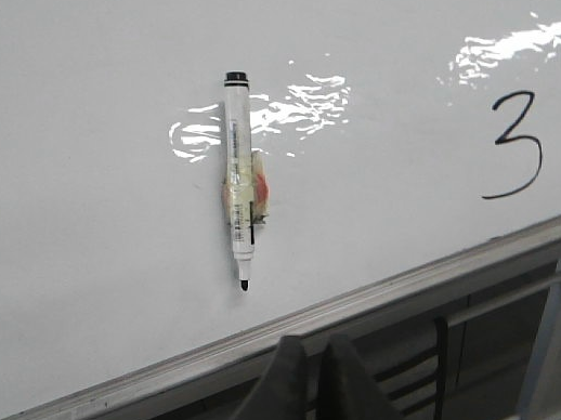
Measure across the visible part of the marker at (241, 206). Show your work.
Physical span ≈ 13.7 cm
Opposite edges: (234, 71), (246, 290)
Apparent span = √((246 − 234)² + (290 − 71)²) = 219 px
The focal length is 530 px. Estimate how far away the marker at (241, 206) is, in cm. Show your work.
Distance from the camera = focal length × physical span ÷ apparent span = 530 × 13.7 ÷ 219 = 33.2 cm
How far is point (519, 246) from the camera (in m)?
0.418
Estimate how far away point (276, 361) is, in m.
0.098
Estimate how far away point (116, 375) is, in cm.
34.5
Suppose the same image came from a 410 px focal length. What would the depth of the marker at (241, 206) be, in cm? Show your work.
Distance from the camera = focal length × physical span ÷ apparent span = 410 × 13.7 ÷ 219 = 25.6 cm
